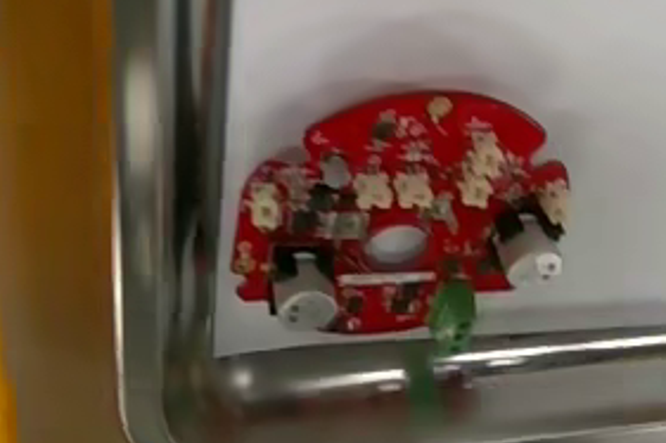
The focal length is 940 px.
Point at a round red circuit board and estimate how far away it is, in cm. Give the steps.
Pixel: (368, 214)
Endpoints: (234, 271), (533, 163)
Apparent size = sqrt((533 - 234)**2 + (271 - 163)**2) = 318 px
True size ~ 8.5 cm
Distance from the camera = focal length * true size / apparent size = 940 * 8.5 / 318 = 25.1 cm
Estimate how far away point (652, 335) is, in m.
0.303
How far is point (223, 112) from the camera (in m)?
0.235
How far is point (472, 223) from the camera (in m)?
0.257
